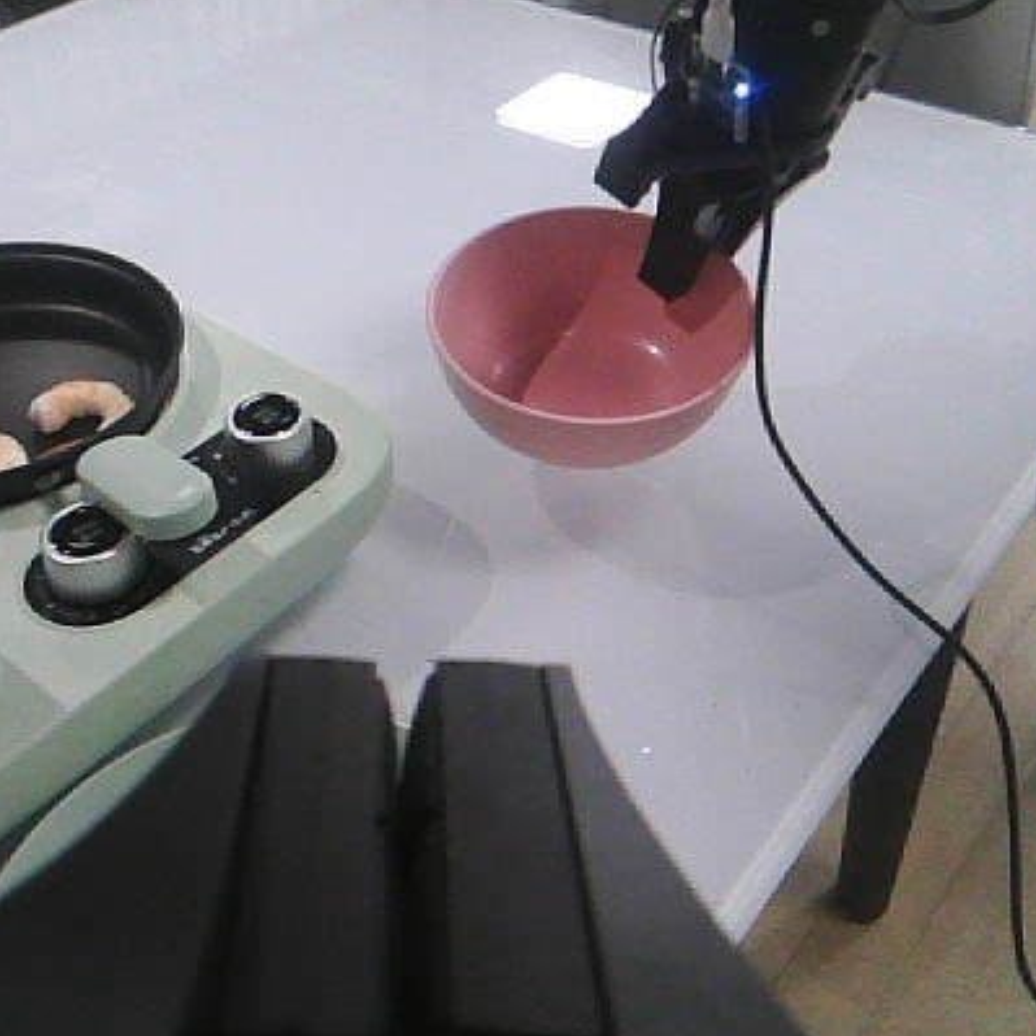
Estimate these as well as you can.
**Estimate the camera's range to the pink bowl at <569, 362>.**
23.2 inches

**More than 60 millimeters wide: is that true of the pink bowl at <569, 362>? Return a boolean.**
true

